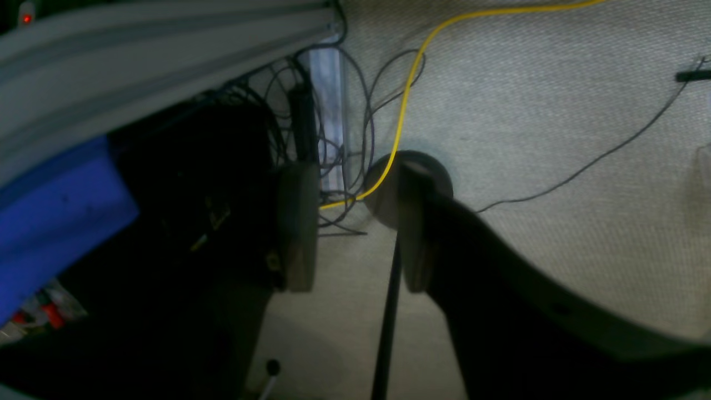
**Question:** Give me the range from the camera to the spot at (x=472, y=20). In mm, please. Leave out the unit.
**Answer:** 490

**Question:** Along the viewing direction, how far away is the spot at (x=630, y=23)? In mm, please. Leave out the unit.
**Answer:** 455

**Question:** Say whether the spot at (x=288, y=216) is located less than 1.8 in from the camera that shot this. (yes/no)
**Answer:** No.

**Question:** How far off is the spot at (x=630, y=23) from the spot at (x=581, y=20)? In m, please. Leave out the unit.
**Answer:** 0.070

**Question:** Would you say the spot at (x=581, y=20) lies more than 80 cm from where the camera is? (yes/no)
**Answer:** No.

